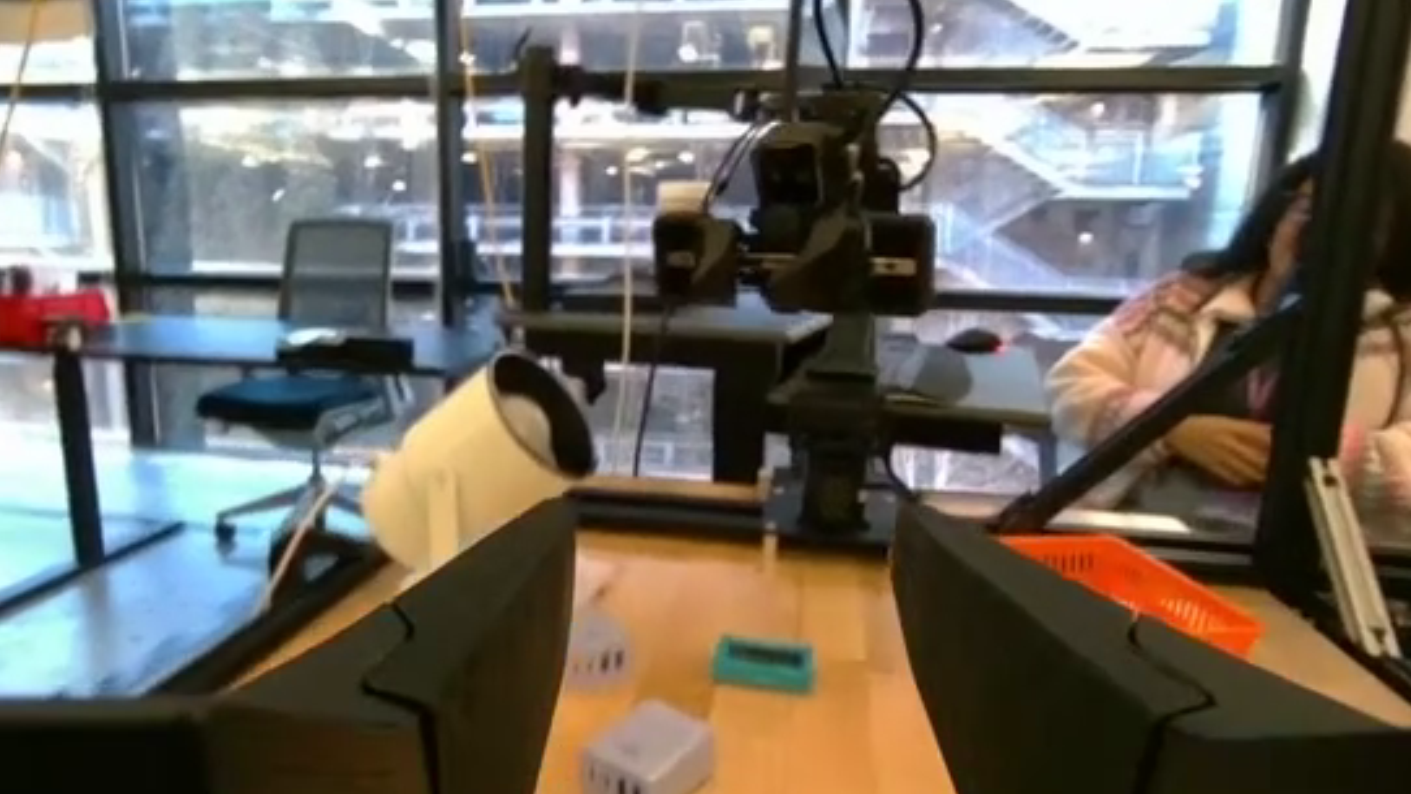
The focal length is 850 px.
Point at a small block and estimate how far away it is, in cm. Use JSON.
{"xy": [764, 665], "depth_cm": 52.8}
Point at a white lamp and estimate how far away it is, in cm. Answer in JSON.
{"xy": [493, 451], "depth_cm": 47.9}
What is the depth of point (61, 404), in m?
2.562
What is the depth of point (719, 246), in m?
0.542
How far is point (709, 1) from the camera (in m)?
3.280
